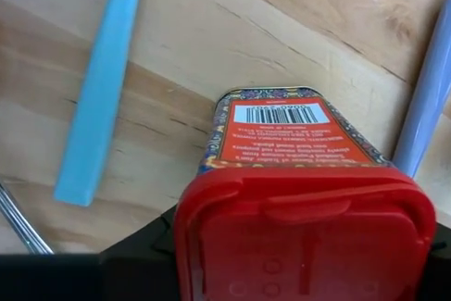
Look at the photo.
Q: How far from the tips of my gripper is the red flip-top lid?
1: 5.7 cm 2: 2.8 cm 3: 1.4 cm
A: 1
